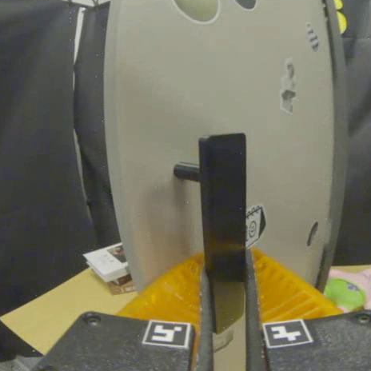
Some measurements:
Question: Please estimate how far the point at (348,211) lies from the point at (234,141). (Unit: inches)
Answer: My estimate is 34.9 inches.

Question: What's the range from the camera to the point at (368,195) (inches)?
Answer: Maybe 29.0 inches.

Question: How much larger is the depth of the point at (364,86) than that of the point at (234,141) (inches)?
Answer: 21.1 inches behind.

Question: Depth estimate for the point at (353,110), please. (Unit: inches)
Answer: About 26.9 inches.

